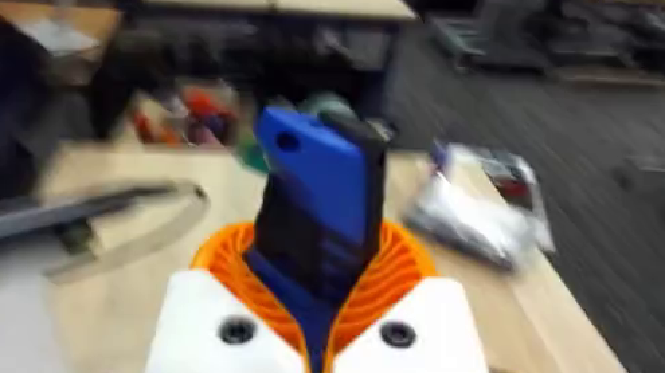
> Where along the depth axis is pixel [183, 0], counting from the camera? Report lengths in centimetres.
156.8 cm.
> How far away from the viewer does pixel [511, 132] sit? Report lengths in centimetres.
240.2 cm.
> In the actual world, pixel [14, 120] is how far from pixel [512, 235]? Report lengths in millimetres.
743 mm.
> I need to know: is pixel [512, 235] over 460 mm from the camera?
Yes.
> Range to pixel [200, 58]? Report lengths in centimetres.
192.7 cm.
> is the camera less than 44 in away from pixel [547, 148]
No.
